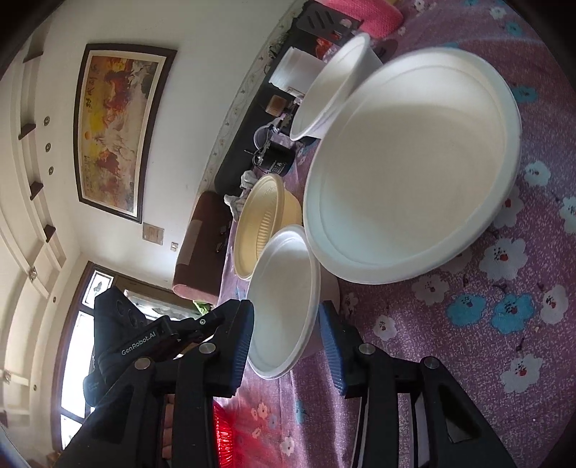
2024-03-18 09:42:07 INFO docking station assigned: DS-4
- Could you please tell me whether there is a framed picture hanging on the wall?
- Yes, there is.
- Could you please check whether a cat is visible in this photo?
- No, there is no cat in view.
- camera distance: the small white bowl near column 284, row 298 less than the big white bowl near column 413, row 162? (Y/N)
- N
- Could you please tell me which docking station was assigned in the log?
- The assigned docking station was DS-4.
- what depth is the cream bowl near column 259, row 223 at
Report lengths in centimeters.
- 35.8 centimeters
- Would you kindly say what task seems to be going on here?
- The gripper seems to be picking up or moving one of the bowls on the flowery cloth.
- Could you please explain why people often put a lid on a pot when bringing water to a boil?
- A lid keeps heat and steam in, so the water boils sooner and less energy is used.
